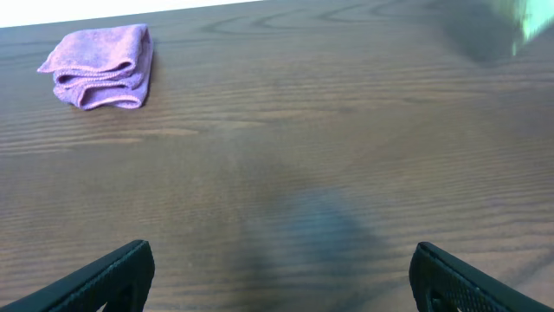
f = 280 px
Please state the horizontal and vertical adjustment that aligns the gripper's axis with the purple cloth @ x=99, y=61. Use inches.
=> 8.5 inches to the left, 1.1 inches up.
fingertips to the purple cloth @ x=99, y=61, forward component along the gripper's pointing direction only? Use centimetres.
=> 27.7 centimetres.
